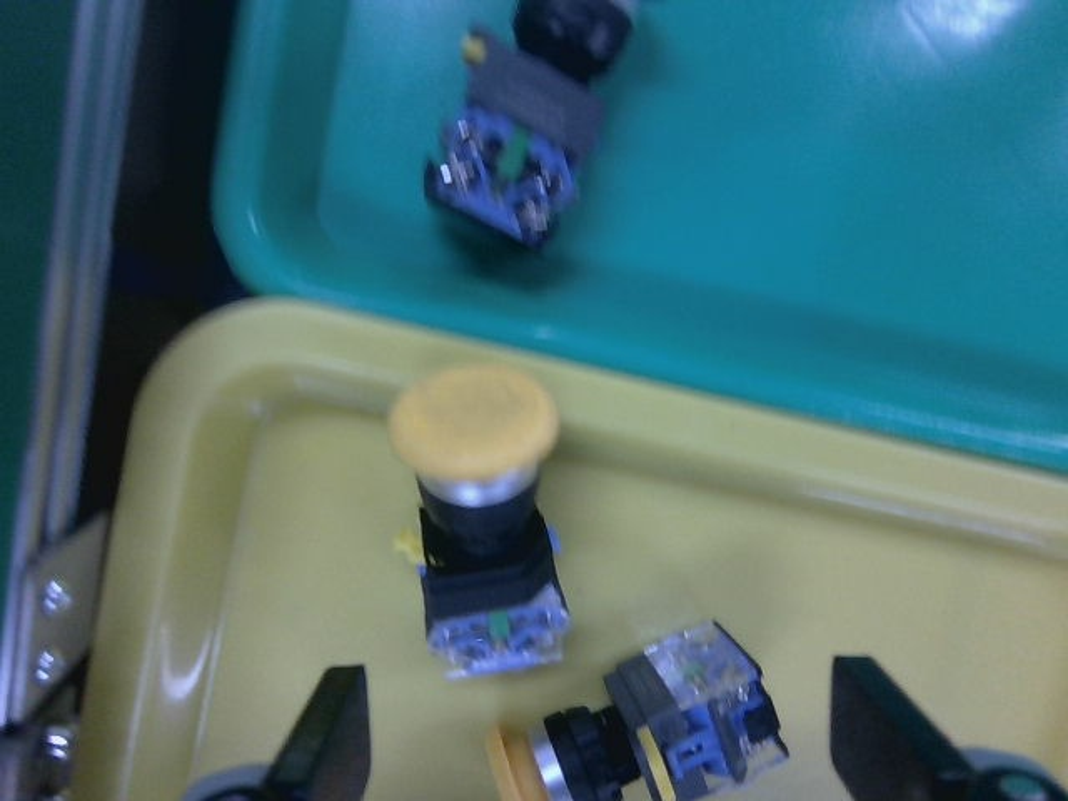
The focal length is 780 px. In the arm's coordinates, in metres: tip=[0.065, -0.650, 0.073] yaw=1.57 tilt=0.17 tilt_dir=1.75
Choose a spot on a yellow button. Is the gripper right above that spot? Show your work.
Yellow button: at (479, 421)
Going straight down, the gripper lands at: (558, 614)
Offset right in the image ≈ -0.021 m
Offset up in the image ≈ 0.053 m
Image right, in the arm's axes = (cos(yaw), sin(yaw)) = (cos(1.57), sin(1.57)) = (0.001, 1.000)
Image up, in the arm's axes = (-sin(yaw), cos(yaw)) = (-1.000, 0.001)
Move = offset right · image right + offset up · image up = -0.021 · (0.001, 1.000) + 0.053 · (-1.000, 0.001) = (-0.053, -0.021) m
New position = tip + move = (0.065, -0.650) + (-0.053, -0.021) = (0.012, -0.671) m
Distance to move = √((-0.053)² + (-0.021)²) = 0.057 m
Lined up (within 0.02 m)? 0.057 ≥ 0.02, so no
